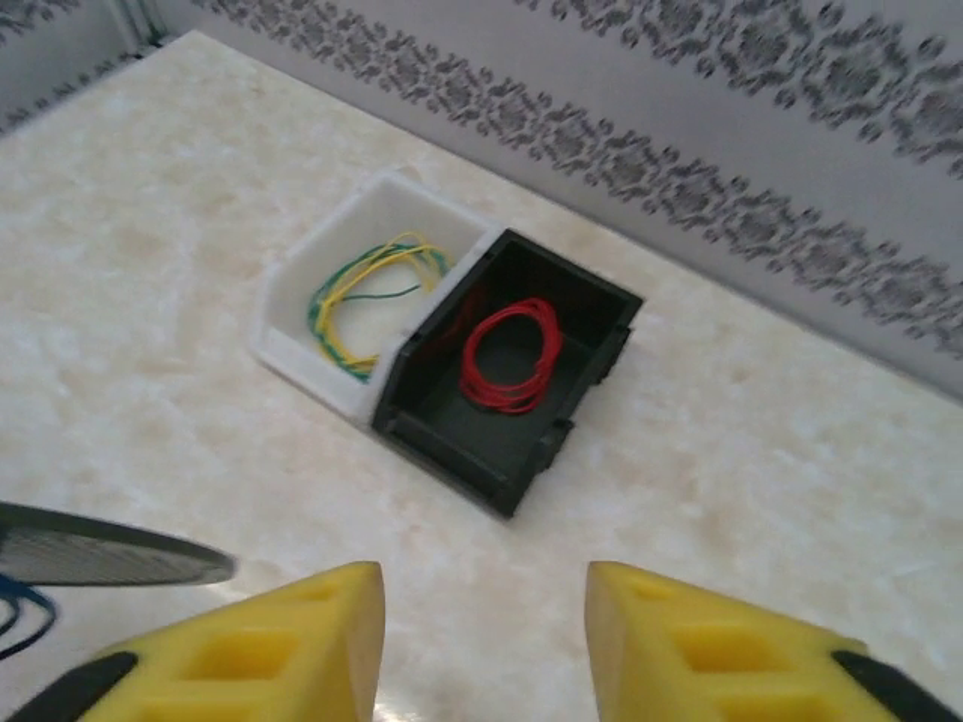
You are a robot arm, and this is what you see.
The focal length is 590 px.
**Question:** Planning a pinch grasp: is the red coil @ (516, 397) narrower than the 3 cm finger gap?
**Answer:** No.

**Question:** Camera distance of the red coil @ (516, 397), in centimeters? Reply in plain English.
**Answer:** In this image, the depth of the red coil @ (516, 397) is roughly 45.7 cm.

